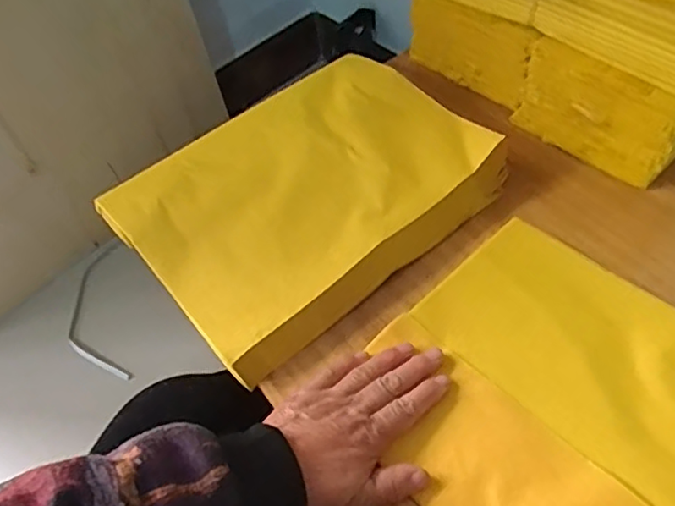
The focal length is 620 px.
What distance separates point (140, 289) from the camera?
1.016m

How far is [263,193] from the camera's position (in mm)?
531

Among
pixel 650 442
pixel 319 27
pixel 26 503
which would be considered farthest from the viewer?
pixel 319 27

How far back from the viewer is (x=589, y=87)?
518 mm

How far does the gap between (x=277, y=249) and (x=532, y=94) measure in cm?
27.9

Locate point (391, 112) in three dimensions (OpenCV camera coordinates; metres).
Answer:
(0.050, -0.131, 0.574)

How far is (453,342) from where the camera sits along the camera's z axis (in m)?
0.463

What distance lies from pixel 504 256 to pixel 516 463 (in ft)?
0.538

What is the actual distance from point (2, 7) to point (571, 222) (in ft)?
2.591

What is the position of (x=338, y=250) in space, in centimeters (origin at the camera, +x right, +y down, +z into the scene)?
(0.1, -0.2, 49.4)

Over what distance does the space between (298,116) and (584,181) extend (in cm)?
26.6

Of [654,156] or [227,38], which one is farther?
[227,38]

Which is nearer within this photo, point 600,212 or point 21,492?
point 21,492

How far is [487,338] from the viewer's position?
462mm

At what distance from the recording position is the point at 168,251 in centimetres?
50.4

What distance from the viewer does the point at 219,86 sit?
3.952ft

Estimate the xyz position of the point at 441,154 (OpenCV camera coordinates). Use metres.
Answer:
(0.090, -0.085, 0.534)

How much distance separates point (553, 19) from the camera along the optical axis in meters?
0.512

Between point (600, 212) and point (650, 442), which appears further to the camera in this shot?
point (600, 212)

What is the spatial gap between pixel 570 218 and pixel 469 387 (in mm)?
179

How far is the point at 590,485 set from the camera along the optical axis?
1.276ft

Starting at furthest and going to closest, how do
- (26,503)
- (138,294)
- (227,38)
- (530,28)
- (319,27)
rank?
1. (319,27)
2. (227,38)
3. (138,294)
4. (530,28)
5. (26,503)

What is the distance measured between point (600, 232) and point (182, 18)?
0.849 meters
